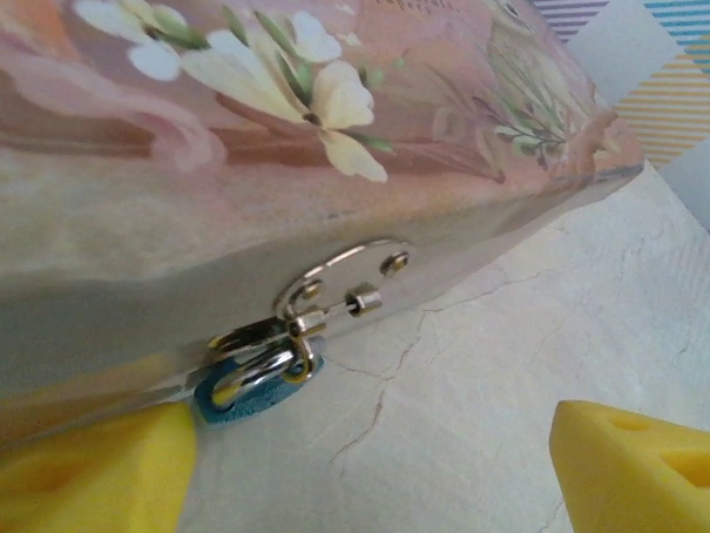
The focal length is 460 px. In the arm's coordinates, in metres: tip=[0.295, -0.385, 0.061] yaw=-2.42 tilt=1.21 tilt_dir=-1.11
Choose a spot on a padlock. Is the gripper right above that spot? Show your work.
Padlock: at (252, 382)
Going straight down, the gripper lands at: (287, 469)
Gap right in the image ≈ -0.026 m
Gap up in the image ≈ 0.004 m
Image right, in the arm's axes = (cos(yaw), sin(yaw)) = (cos(-2.42), sin(-2.42)) = (-0.751, -0.661)
Image up, in the arm's axes = (-sin(yaw), cos(yaw)) = (0.661, -0.751)
Move = gap right * image right + gap up * image up = -0.026 * (-0.751, -0.661) + 0.004 * (0.661, -0.751) = (0.022, 0.014) m
Target = tip + move = (0.295, -0.385) + (0.022, 0.014) = (0.317, -0.371) m
Distance to move = sqrt(0.022^2 + 0.014^2) = 0.026 m
Lined up (within 0.02 m)? 0.026 >= 0.02, so no
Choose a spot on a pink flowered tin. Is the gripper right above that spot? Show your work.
Pink flowered tin: at (293, 146)
Going straight down, the gripper lands at: (287, 469)
Gap right in the image ≈ -0.040 m
Gap up in the image ≈ 0.017 m
Image right, in the arm's axes = (cos(yaw), sin(yaw)) = (cos(-2.42), sin(-2.42)) = (-0.751, -0.661)
Image up, in the arm's axes = (-sin(yaw), cos(yaw)) = (0.661, -0.751)
Move = gap right * image right + gap up * image up = -0.040 * (-0.751, -0.661) + 0.017 * (0.661, -0.751) = (0.041, 0.014) m
Target = tip + move = (0.295, -0.385) + (0.041, 0.014) = (0.336, -0.371) m
Distance to move = sqrt(0.041^2 + 0.014^2) = 0.043 m
Lined up (within 0.02 m)? 0.043 >= 0.02, so no
